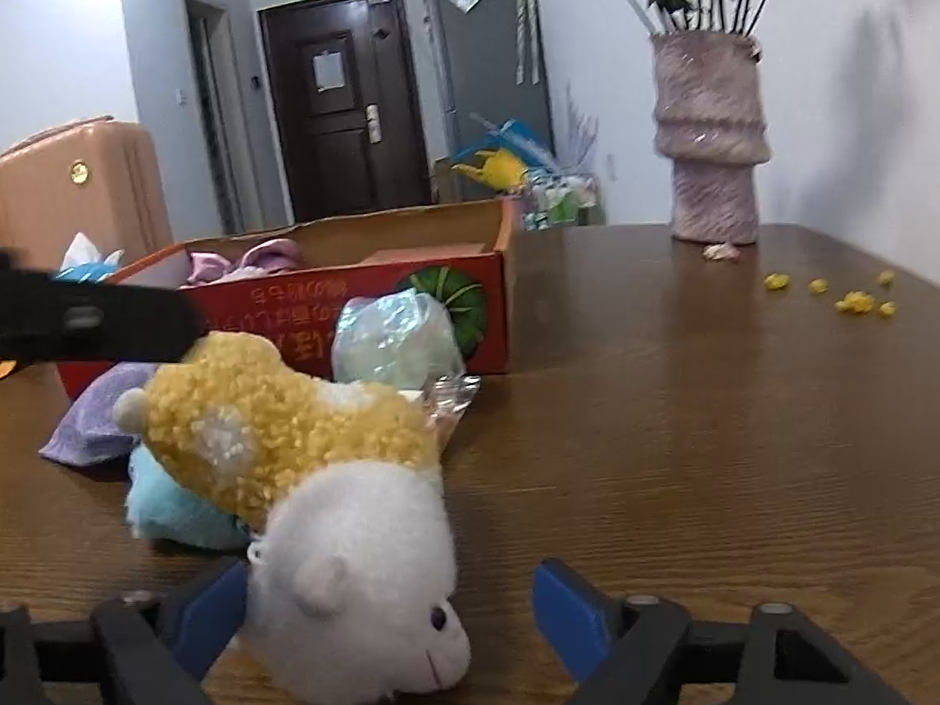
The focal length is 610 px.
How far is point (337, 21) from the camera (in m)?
4.036
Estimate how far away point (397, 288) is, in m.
0.328
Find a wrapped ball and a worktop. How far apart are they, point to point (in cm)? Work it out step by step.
Wrapped ball: at (395, 338), depth ≈ 28.6 cm
Worktop: at (719, 448), depth ≈ 24.2 cm
Offset across the image ≈ 15.2 cm
Depth offset = 28.6 - 24.2 = 4.4 cm
Distance = sqrt(offset across the image^2 + depth offset^2) = sqrt(15.2^2 + 4.4^2) = 15.8 cm
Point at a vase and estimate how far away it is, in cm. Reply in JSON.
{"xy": [710, 137], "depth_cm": 51.8}
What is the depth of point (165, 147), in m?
2.796
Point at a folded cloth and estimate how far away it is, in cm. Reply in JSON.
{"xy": [96, 420], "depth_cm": 29.6}
